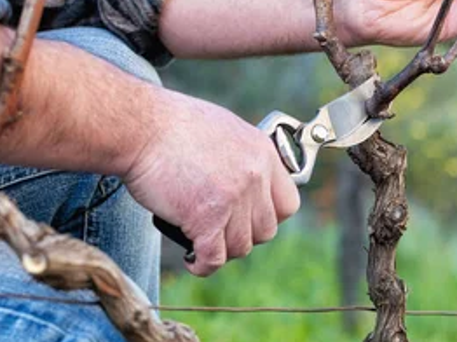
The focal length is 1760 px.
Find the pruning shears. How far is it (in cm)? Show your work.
Position in the image: (306, 142)
Opposite edges: (168, 236), (375, 88)
Span in pixels = √((375 - 168)² + (236 - 88)²) = 254 px
True span ≈ 19.5 cm
Distance from the camera = focal length · true span / span in pixels = 1760 · 19.5 / 254 = 135.1 cm
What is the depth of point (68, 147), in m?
1.258
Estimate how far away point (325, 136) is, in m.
1.348
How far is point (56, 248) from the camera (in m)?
1.162
